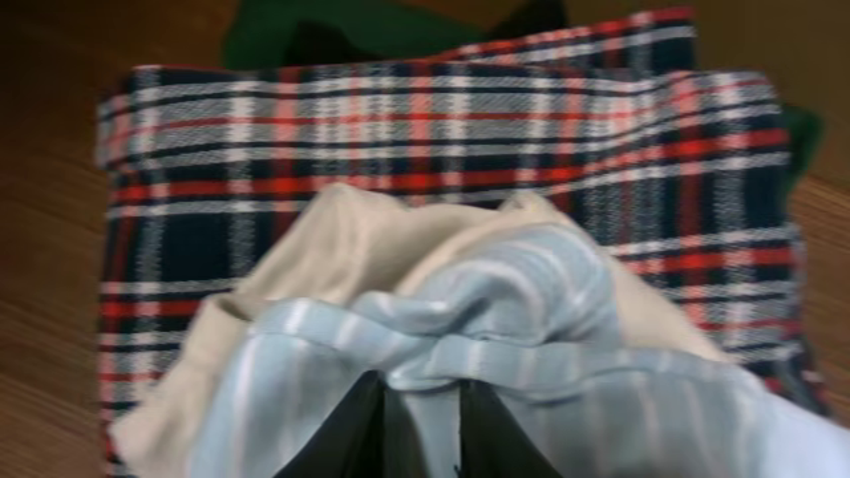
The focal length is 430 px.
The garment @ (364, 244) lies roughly 0.040 m from the fingertips.
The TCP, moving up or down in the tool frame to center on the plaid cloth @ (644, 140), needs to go 0.040 m up.
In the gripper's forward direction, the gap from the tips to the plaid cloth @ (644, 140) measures 0.068 m.
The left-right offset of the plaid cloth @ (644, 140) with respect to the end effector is 0.071 m right.
